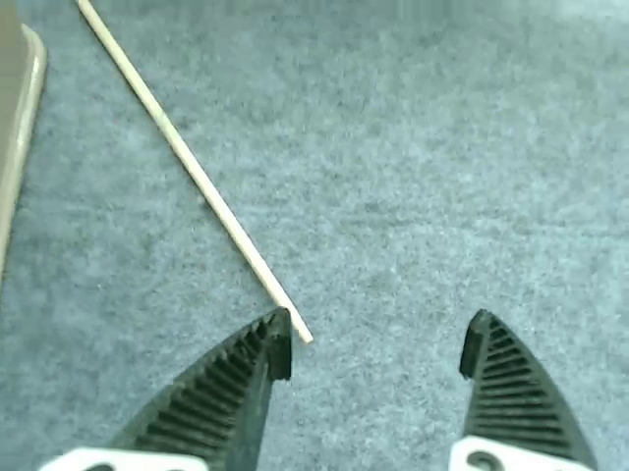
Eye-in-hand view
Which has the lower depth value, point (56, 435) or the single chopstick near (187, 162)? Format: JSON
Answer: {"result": "point (56, 435)"}
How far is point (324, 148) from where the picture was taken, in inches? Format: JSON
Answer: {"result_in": 8.1}
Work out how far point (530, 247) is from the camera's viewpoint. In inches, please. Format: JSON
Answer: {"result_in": 8.2}
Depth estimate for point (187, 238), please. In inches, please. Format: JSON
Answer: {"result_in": 7.3}
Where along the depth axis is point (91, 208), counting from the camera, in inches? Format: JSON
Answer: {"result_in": 7.2}
